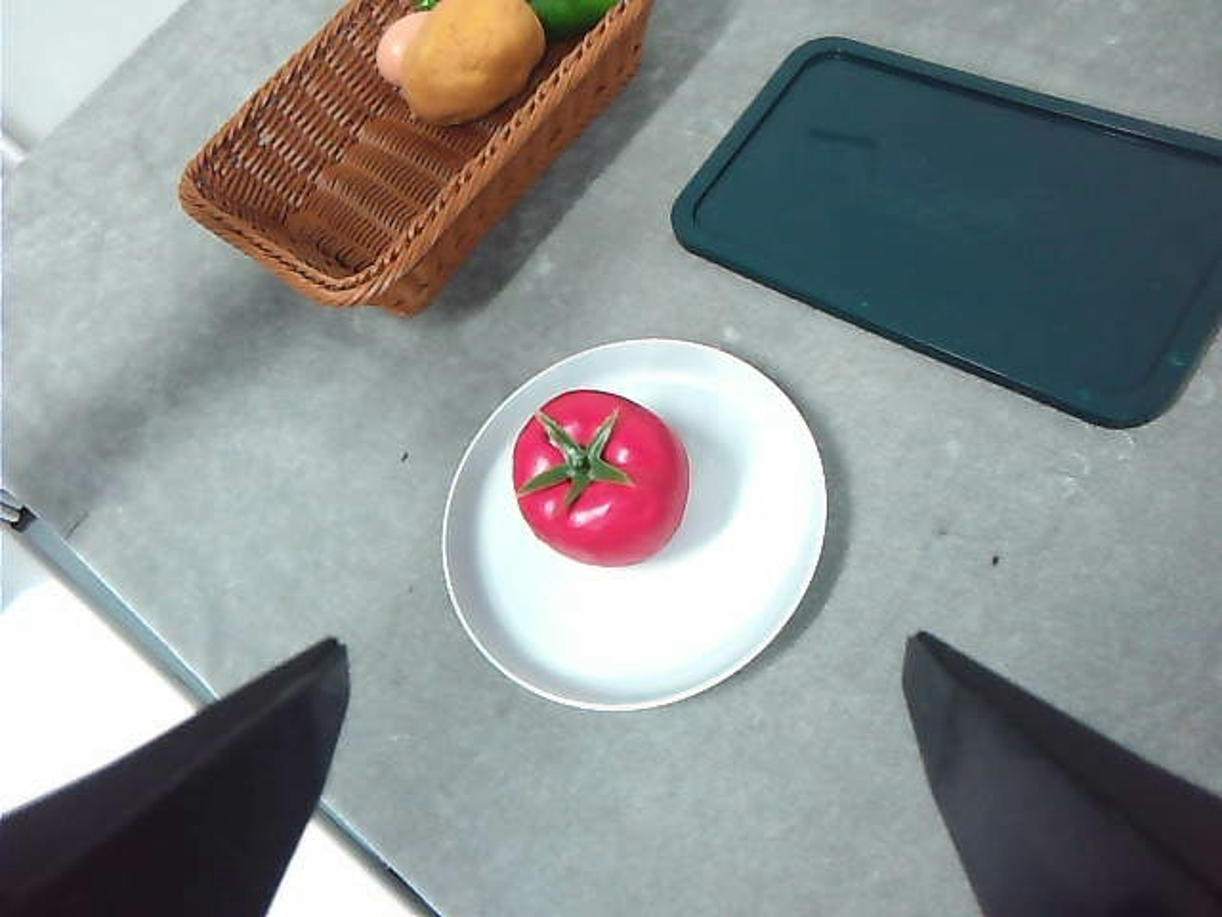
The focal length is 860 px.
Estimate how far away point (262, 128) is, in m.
0.537
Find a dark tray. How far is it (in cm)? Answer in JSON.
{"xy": [1028, 237], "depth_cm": 42.5}
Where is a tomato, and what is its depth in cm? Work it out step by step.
Position in the image: (600, 467)
Opposite edges: (517, 437), (680, 518)
Apparent size = √((680 - 517)² + (518 - 437)²) = 182 px
Real size ≈ 8.3 cm
Depth = focal length · real size / apparent size = 860 · 8.3 / 182 = 39.2 cm
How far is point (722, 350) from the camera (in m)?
0.451
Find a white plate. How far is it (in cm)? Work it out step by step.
Position in the image: (600, 639)
Opposite edges: (443, 525), (823, 525)
Apparent size = 823 - 443 = 380 px
Real size ≈ 18.4 cm
Depth = focal length · real size / apparent size = 860 · 18.4 / 380 = 41.6 cm
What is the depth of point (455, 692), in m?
0.406
